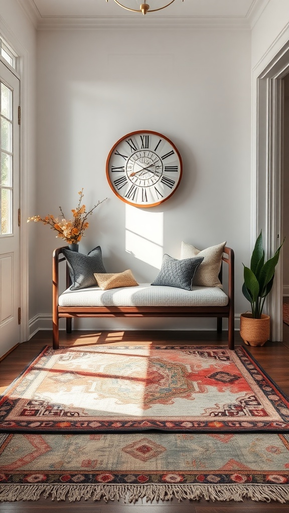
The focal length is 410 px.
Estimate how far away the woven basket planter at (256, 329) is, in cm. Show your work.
Edge pixels: (250, 313), (250, 346)
Actual size ≈ 29.6 cm
Apparent size = 346 - 313 = 33 px
Distance from the camera = focal length · actual size / apparent size = 410 · 29.6 / 33 = 367.8 cm
